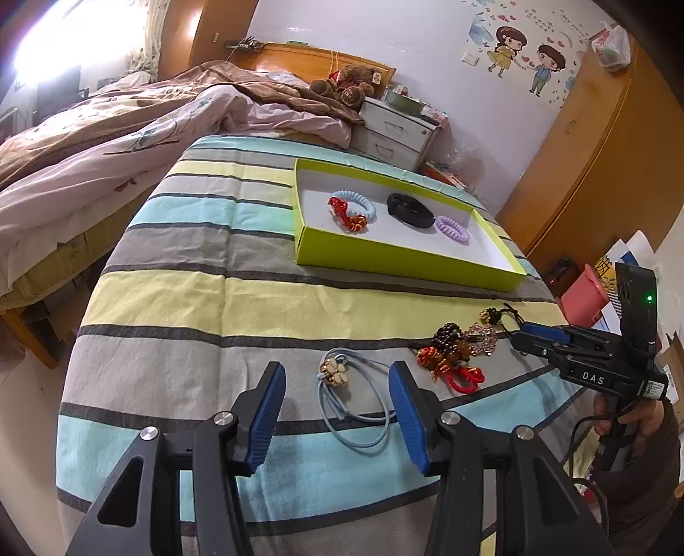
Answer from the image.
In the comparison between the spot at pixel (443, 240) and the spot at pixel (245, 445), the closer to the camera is the spot at pixel (245, 445).
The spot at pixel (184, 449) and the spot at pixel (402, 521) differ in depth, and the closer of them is the spot at pixel (184, 449).
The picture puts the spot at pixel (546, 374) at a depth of 0.21 meters.
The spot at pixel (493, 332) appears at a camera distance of 0.21 meters.
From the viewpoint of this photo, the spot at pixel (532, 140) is 1.11 meters away.
